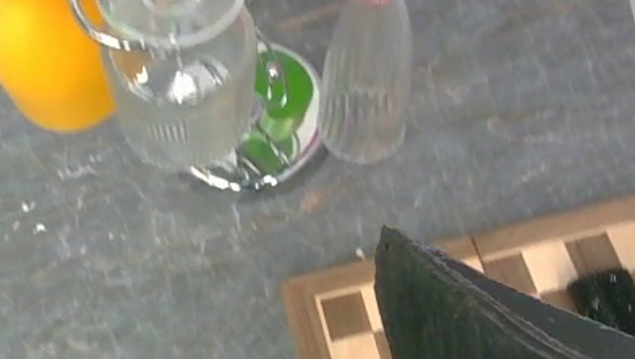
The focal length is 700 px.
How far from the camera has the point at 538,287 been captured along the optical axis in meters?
0.528

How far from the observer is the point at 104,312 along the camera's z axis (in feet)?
1.790

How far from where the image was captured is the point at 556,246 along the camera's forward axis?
1.765 ft

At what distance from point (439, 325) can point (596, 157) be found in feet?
1.668

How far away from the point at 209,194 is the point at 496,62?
0.263 m

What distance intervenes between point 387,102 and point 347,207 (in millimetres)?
173

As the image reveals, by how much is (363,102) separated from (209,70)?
0.163 meters

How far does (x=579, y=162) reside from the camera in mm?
588

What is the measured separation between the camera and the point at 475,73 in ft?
2.022

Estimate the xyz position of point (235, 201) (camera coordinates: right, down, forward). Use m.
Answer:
(-0.069, 0.018, 0.578)

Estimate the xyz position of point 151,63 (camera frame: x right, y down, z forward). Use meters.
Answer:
(-0.063, -0.044, 0.259)

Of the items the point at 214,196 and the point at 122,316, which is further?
the point at 214,196

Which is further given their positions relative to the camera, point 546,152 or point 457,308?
point 546,152

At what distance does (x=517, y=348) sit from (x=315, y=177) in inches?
19.40

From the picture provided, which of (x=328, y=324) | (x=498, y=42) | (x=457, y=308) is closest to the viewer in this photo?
(x=457, y=308)

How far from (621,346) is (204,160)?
0.254 metres

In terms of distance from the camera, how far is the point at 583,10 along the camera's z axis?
635 mm

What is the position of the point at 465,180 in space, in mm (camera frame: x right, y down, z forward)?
(112, 0, 583)

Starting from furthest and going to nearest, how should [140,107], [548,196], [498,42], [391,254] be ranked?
1. [498,42]
2. [548,196]
3. [140,107]
4. [391,254]

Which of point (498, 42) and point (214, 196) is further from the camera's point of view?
point (498, 42)

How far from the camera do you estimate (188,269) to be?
0.558 metres

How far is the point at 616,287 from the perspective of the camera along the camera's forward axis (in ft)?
1.625

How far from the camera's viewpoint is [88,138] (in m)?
0.599
